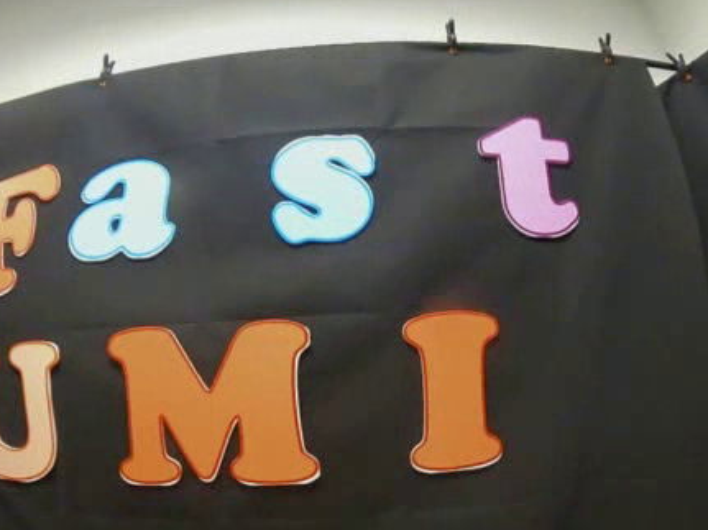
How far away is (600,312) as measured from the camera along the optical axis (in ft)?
2.868

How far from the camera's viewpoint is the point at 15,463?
73.3 cm

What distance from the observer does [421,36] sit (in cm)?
140.3

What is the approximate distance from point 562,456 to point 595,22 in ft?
5.092

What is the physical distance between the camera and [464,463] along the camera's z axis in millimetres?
800

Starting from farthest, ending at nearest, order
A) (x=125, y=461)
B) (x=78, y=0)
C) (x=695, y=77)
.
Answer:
(x=78, y=0), (x=695, y=77), (x=125, y=461)

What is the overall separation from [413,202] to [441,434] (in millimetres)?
461

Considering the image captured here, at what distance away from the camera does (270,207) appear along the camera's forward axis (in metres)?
0.921

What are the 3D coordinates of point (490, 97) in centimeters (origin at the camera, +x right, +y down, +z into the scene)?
(27.3, -40.6, 102.3)

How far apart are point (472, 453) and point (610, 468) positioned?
10.23 inches

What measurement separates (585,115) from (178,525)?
1210 millimetres

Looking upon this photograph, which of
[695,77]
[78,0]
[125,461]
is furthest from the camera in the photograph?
[78,0]

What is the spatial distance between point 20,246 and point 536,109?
1.073 metres

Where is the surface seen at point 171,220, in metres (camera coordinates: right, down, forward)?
(-0.326, -0.098, 0.904)

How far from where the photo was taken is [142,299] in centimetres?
85.1

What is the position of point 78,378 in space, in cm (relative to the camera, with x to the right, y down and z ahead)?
(-47.9, 20.0, 79.4)

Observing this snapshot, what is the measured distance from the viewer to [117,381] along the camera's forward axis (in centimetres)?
79.9

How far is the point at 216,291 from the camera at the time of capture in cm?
86.3

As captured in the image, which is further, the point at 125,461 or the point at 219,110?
the point at 219,110

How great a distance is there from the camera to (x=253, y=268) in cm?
88.1

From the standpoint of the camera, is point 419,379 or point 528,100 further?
point 528,100

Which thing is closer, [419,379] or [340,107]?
[419,379]

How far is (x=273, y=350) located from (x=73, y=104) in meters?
0.769
